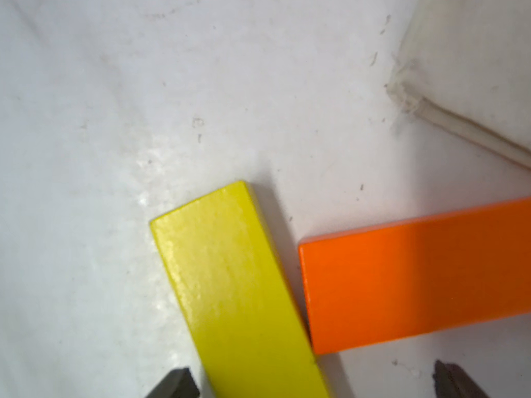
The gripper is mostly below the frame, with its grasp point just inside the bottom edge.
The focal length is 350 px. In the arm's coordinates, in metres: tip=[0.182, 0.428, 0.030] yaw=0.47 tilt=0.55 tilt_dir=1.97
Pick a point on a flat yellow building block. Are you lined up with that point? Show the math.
Flat yellow building block: at (250, 331)
Where the gripper would land: (313, 386)
Offset right in the image: about -0.018 m
Offset up in the image: about 0.014 m
Image right, in the arm's axes = (cos(yaw), sin(yaw)) = (cos(0.47), sin(0.47)) = (0.892, 0.453)
Image up, in the arm's axes = (-sin(yaw), cos(yaw)) = (-0.453, 0.892)
Move = offset right * image right + offset up * image up = -0.018 * (0.892, 0.453) + 0.014 * (-0.453, 0.892) = (-0.022, 0.004) m
New position = tip + move = (0.182, 0.428) + (-0.022, 0.004) = (0.160, 0.432) m
Length of the move = sqrt((-0.022)^2 + 0.004^2) = 0.022 m
Lined up (within 0.02 m)? 0.022 >= 0.02, so no
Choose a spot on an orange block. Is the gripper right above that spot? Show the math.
Orange block: at (458, 267)
Where the gripper would land: (313, 386)
Offset right in the image: about 0.041 m
Offset up in the image: about 0.031 m
Image right, in the arm's axes = (cos(yaw), sin(yaw)) = (cos(0.47), sin(0.47)) = (0.892, 0.453)
Image up, in the arm's axes = (-sin(yaw), cos(yaw)) = (-0.453, 0.892)
Move = offset right * image right + offset up * image up = 0.041 * (0.892, 0.453) + 0.031 * (-0.453, 0.892) = (0.023, 0.046) m
New position = tip + move = (0.182, 0.428) + (0.023, 0.046) = (0.205, 0.474) m
Length of the move = sqrt(0.023^2 + 0.046^2) = 0.051 m
Lined up (within 0.02 m)? 0.051 >= 0.02, so no
